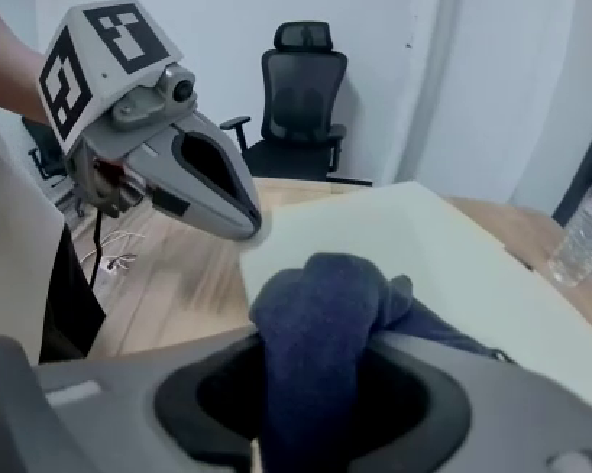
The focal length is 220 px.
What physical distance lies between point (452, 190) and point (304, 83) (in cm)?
101.4

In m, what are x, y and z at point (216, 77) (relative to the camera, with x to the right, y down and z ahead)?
(-0.605, -1.143, 1.318)

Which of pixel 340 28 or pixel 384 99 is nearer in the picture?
pixel 340 28

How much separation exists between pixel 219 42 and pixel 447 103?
59.41 inches

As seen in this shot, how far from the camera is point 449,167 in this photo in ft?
2.83

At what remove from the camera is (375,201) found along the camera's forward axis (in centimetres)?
22.2

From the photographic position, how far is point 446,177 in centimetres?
89.0

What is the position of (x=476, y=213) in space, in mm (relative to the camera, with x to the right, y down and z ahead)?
(322, -36, 314)

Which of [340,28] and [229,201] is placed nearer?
[229,201]

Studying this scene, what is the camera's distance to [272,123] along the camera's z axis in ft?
4.22

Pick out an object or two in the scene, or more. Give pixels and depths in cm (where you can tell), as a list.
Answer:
- cloth [316, 318]: 7.5 cm
- board [475, 274]

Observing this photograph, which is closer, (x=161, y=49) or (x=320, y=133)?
(x=161, y=49)

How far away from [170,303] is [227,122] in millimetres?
1132

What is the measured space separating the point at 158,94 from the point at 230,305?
0.18m

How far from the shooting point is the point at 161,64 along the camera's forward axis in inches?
4.33

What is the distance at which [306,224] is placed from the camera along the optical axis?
0.641 feet

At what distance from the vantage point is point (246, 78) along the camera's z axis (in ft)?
4.29

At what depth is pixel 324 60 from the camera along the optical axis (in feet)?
3.31
